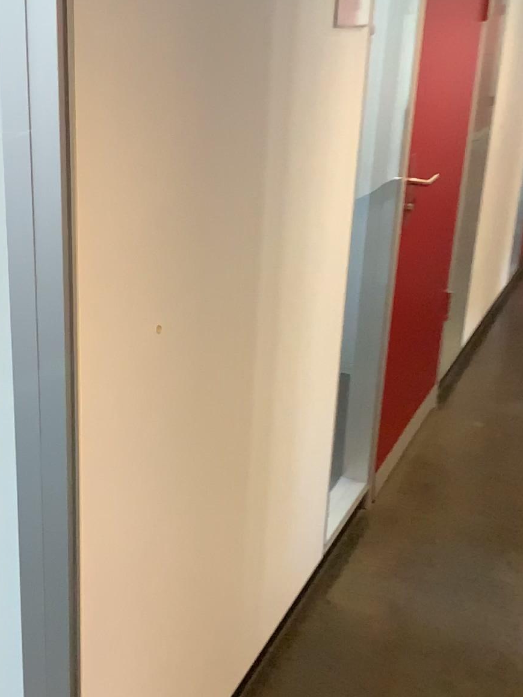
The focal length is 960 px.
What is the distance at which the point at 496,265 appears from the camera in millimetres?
4626

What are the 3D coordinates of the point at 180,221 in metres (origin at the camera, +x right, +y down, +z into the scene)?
(-0.13, -0.20, 1.50)

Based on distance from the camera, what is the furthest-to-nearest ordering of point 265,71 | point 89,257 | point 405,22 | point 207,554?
1. point 405,22
2. point 207,554
3. point 265,71
4. point 89,257

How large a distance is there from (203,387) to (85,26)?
72 centimetres

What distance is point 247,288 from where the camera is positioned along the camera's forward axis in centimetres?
180

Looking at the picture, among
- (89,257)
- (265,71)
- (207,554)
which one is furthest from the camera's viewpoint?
(207,554)

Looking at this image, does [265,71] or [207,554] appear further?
[207,554]

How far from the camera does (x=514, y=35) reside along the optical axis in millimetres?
3378

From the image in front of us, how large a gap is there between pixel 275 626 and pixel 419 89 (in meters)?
1.97

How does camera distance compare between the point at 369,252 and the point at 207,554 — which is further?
the point at 369,252

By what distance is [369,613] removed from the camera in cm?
260

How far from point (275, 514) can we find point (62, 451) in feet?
3.03

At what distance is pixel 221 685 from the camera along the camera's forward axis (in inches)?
82.0

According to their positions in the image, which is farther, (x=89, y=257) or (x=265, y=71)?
(x=265, y=71)

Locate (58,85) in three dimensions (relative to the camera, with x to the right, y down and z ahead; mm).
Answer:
(-236, -306, 1108)

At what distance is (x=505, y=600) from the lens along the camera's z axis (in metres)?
2.69

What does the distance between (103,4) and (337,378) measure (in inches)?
63.2

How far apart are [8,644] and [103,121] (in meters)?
0.86

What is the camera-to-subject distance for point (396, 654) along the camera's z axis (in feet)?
8.00

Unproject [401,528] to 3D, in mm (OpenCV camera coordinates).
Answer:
(440, 565, 3033)

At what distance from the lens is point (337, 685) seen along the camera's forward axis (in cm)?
232

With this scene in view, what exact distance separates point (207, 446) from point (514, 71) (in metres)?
2.31

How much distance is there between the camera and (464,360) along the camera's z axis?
441 cm
